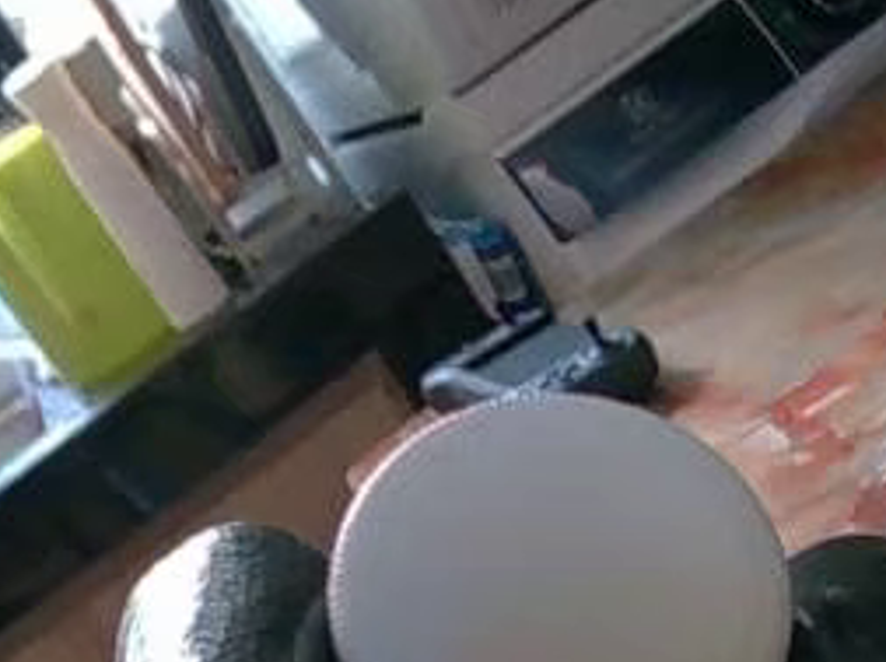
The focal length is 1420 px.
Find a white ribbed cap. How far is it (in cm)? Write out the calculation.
Location: (562, 611)
Endpoints: (334, 632), (789, 632)
Size in pixels = 789 - 334 = 455 px
Physical size: about 2.8 cm
Distance = focal length * physical size / size in pixels = 1420 * 2.8 / 455 = 8.7 cm
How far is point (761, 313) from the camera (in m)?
0.75
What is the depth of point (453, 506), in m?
0.09
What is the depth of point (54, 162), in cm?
111.9
